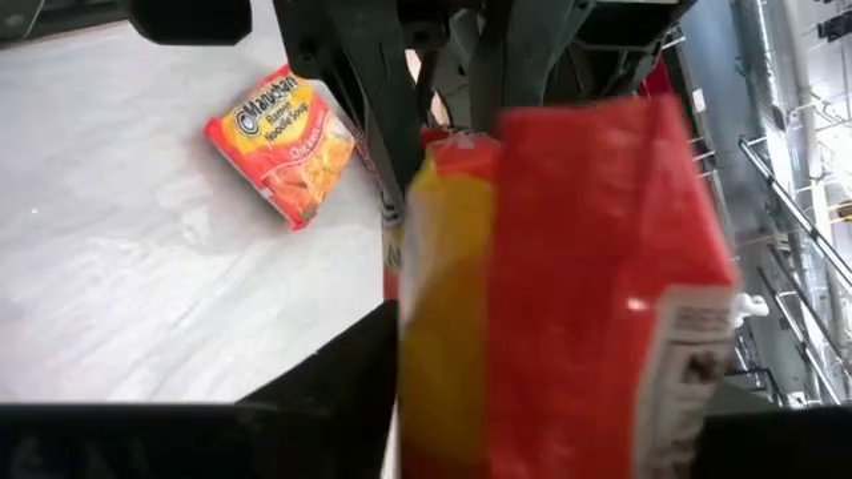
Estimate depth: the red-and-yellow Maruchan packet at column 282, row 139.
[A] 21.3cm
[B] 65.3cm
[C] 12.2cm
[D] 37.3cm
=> D
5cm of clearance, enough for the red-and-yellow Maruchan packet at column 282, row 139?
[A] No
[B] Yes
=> A
